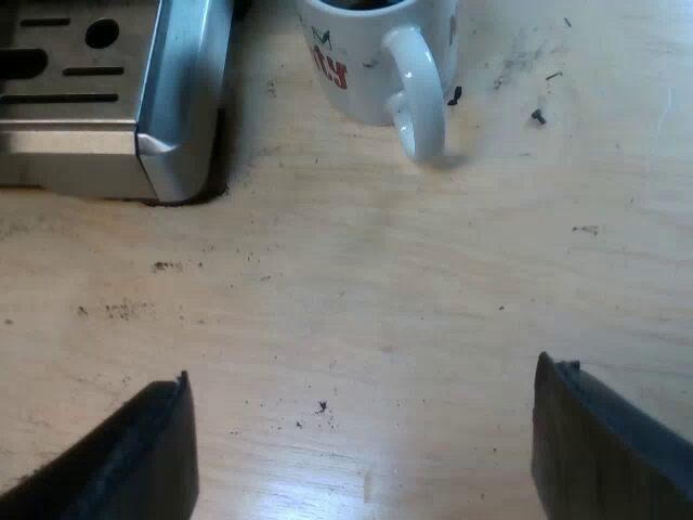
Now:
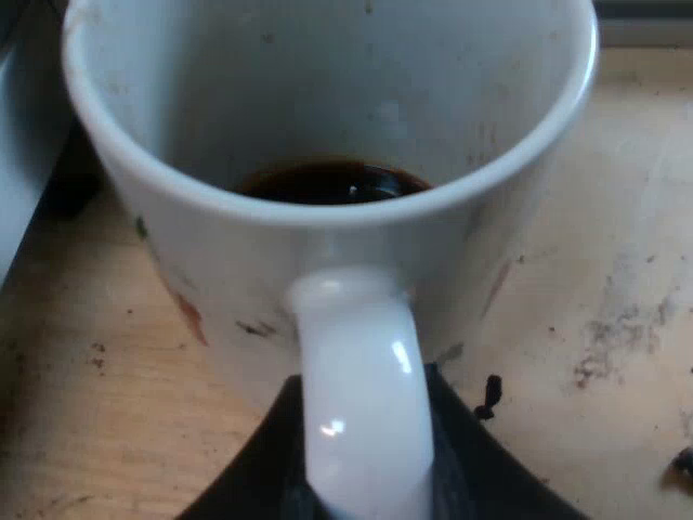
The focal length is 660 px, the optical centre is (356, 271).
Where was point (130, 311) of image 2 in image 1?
[282, 65]
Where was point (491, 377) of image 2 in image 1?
[457, 87]
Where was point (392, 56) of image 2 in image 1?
out of view
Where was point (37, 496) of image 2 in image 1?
[257, 147]
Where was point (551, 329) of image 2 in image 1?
[486, 64]
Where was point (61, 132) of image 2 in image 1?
out of view
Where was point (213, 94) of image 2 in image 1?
out of view
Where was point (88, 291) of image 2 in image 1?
[258, 57]
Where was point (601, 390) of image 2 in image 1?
[505, 89]
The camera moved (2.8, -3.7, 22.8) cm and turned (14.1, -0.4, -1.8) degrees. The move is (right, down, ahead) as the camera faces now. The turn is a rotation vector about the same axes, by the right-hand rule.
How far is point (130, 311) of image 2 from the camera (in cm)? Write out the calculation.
Match in image 1: (282, 65)
Lens distortion: small
With the camera's turn undone = (282, 65) rotated by (-14.1, 0.4, 1.8) degrees = (294, 232)
Disparity in x = 294 − 130 = 164 px
Pixels from centre = 294 − 356 = -62 px
Depth = (focal length × move right − pixels from centre × move ahead) ÷ disparity = (660 × 2.8 − (-62) × 22.8) ÷ 164 = (1848 − (-1413.6)) ÷ 164 = 3261.6 ÷ 164 = 19.9 cm
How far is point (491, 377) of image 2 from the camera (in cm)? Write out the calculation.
Match in image 1: (457, 87)
Lens distortion: small
With the camera's turn undone = (457, 87) rotated by (-14.1, 0.4, 1.8) degrees = (461, 257)
Disparity in y = 257 − 377 = -120 px
Pixels from centre = 257 − 271 = -14 px
Depth = (focal length × move down − pixels from centre × move ahead) ÷ disparity = (660 × (-3.7) − (-14) × 22.8) ÷ (-120) = (-2442 − (-319.2)) ÷ (-120) = -2122.8 ÷ (-120) = 17.7 cm
